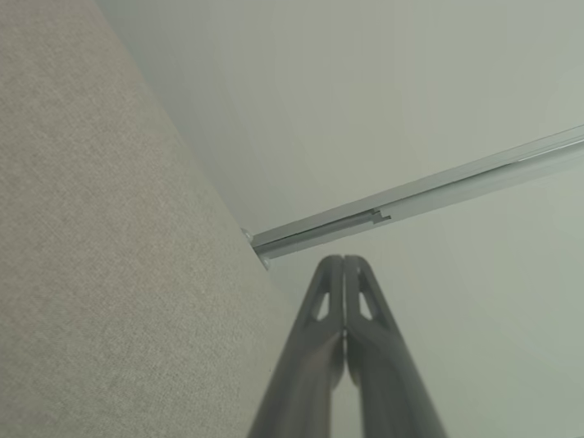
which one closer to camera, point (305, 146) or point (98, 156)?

point (98, 156)

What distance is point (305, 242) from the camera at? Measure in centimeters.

about 76.5 centimetres

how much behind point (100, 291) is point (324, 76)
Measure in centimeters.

about 36.7 centimetres

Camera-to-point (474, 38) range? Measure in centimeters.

about 52.5 centimetres

